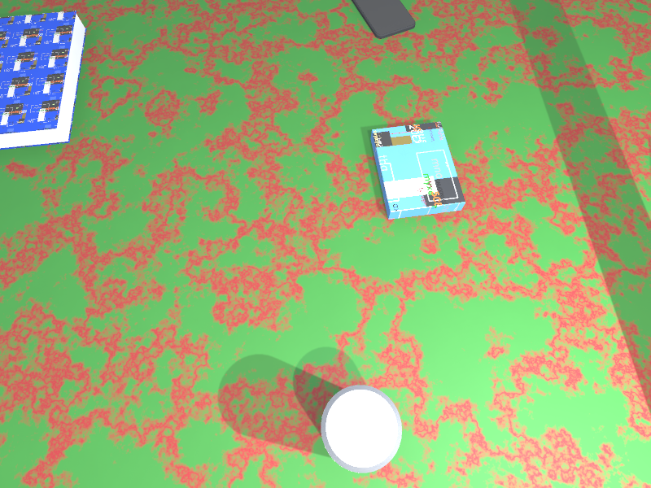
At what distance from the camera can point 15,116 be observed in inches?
23.24

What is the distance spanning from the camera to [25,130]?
1.904ft

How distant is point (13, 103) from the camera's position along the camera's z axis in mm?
600

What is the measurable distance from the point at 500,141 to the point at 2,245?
0.680m

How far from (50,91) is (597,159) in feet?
2.545

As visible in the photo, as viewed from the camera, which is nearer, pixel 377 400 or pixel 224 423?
pixel 377 400

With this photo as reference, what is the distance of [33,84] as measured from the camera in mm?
614

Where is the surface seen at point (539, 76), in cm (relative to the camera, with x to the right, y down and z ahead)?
(32.6, -25.5, 65.0)

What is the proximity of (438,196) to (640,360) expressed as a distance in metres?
0.292

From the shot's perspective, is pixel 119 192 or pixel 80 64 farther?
pixel 80 64

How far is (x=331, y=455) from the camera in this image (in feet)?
1.110

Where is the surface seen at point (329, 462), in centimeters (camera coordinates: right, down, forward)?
(0.5, 22.7, 44.2)

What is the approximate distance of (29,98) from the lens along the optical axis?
60.3cm

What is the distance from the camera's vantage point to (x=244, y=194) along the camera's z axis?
0.573 metres

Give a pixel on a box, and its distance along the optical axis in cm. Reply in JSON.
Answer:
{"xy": [416, 170], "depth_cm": 55.9}

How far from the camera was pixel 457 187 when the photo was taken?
54.8 centimetres

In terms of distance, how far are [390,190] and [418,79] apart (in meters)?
0.219

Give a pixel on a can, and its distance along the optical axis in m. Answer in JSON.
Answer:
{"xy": [361, 429], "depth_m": 0.343}

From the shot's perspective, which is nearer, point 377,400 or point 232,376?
point 377,400
